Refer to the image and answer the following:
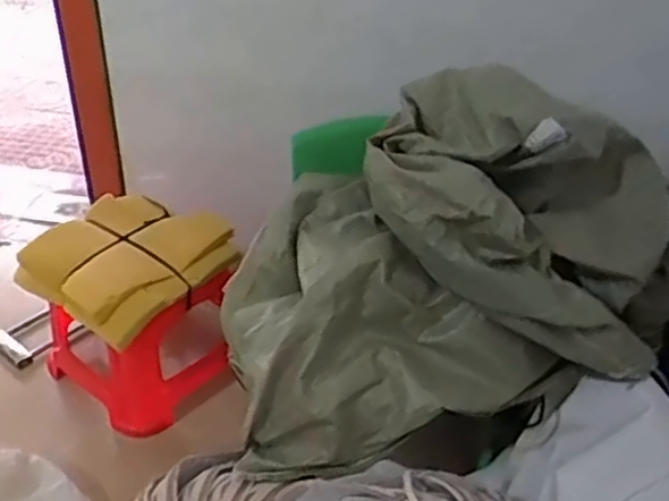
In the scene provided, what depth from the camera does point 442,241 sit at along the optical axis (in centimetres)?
97.0

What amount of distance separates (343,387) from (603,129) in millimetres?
549

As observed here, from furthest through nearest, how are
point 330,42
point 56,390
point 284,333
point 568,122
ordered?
point 330,42 → point 56,390 → point 568,122 → point 284,333

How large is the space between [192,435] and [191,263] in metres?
0.31

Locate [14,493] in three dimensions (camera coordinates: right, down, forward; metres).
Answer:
(-0.466, 0.354, 1.036)

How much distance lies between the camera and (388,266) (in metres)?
1.02

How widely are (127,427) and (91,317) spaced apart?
24.3 cm

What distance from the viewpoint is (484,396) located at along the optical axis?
42.19 inches

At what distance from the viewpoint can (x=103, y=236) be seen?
1270 millimetres

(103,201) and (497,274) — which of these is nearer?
(497,274)

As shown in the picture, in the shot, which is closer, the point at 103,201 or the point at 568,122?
the point at 568,122

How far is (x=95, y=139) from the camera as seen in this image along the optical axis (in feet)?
5.15

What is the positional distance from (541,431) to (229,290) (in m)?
0.58

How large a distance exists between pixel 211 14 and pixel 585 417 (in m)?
1.08

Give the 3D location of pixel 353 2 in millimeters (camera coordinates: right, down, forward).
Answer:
(35, -469, 1390)

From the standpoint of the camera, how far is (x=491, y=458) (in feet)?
3.95

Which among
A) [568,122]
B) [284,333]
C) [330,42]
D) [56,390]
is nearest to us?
[284,333]

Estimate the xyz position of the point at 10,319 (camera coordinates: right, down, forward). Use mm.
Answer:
(-689, 146, 1525)

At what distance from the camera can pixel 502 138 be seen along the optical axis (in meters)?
1.05

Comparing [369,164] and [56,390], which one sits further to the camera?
[56,390]

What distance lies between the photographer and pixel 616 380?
3.568 feet

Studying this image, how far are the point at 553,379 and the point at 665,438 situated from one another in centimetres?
17.4

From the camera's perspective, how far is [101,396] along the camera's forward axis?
124.6 centimetres
